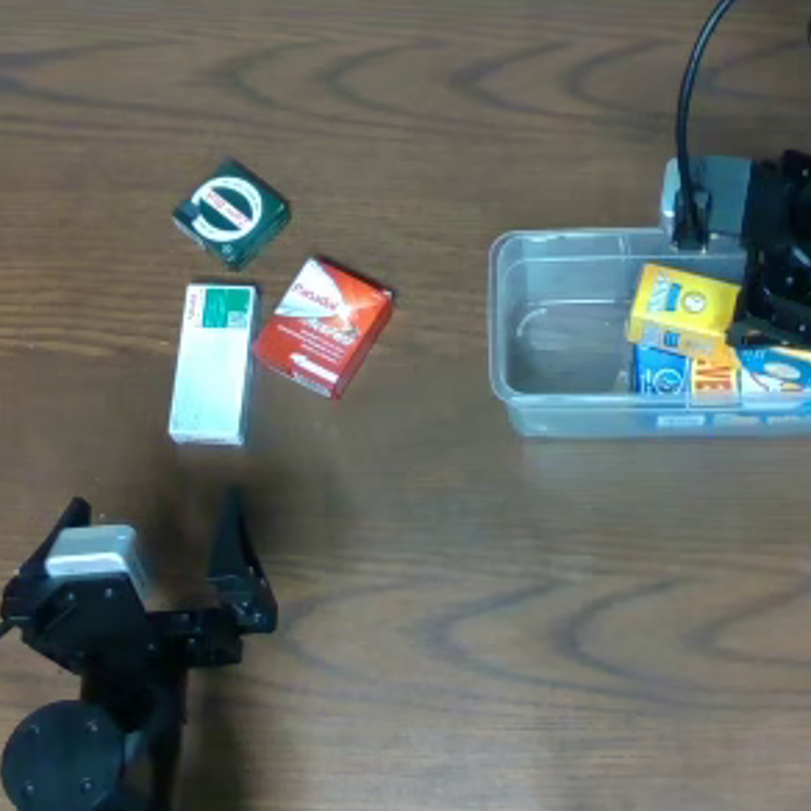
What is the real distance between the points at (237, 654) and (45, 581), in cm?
11.5
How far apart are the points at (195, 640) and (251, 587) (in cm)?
4.2
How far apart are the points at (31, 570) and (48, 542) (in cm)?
2.2
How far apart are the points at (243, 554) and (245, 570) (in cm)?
1.3
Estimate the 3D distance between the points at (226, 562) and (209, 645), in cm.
4.9
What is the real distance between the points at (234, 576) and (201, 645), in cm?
4.8
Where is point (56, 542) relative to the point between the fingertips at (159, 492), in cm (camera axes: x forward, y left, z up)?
-3.5, 5.0, -2.7
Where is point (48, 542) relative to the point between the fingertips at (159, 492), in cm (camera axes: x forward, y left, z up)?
-3.5, 5.4, -2.7
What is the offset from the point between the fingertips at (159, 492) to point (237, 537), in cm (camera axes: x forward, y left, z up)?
-4.4, -5.6, -2.3
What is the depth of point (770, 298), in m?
0.758
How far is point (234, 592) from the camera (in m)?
0.713
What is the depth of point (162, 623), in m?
0.690
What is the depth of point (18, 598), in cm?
70.2
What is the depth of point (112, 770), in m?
0.591
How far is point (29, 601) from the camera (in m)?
0.706
